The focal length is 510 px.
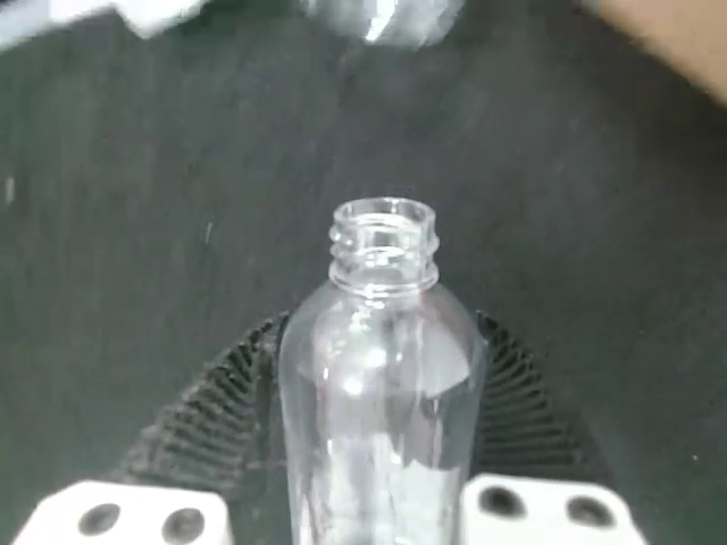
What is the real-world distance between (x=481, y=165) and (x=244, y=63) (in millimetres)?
75

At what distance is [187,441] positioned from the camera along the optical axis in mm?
90

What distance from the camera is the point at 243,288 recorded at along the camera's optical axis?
15.7 cm

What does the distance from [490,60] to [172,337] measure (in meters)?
0.126

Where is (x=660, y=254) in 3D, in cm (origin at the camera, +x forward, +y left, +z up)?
(16.4, -9.6, 0.4)

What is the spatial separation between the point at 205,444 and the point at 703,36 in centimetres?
14.9

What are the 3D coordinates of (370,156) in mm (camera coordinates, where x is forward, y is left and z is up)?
(153, -4, 33)

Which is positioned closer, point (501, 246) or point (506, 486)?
point (506, 486)

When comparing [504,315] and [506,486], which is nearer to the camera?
[506,486]

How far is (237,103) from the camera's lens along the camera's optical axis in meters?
0.147

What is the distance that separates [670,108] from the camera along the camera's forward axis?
156 millimetres

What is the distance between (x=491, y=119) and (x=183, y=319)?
4.34 inches

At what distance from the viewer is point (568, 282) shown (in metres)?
0.163

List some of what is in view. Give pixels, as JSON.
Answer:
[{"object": "uncapped bottle", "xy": [381, 376]}]

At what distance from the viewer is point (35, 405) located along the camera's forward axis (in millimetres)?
159

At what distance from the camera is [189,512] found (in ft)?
0.250

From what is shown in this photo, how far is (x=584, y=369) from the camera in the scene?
169mm
